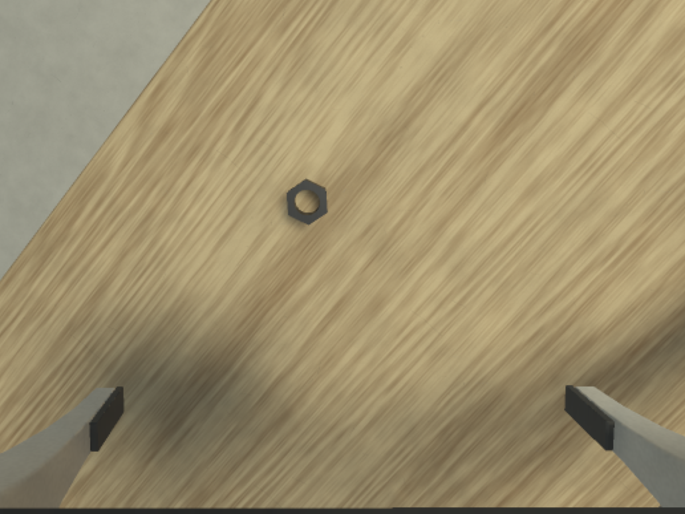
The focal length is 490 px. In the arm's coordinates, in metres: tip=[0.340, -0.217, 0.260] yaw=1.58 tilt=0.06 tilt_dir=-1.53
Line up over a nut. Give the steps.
Nut: pixel (307, 215)
Going straight down, the gripper lands at: (331, 212)
Gap right in the picture ≈ -0.019 m
Gap up in the picture ≈ 0.000 m
Picture right, in the arm's axes = (cos(yaw), sin(yaw)) = (cos(1.58), sin(1.58)) = (-0.009, 1.000)
Picture up, in the arm's axes = (-sin(yaw), cos(yaw)) = (-1.000, -0.009)
Move = gap right · picture right + gap up · picture up = -0.019 · (-0.009, 1.000) + 0.000 · (-1.000, -0.009) = (0.000, -0.019) m
Goal = tip + move = (0.340, -0.217) + (0.000, -0.019) = (0.340, -0.236) m
Length of the move = √(0.000² + (-0.019)²) = 0.019 m
Already lined up (within 0.02 m)? 0.019 < 0.02, so yes
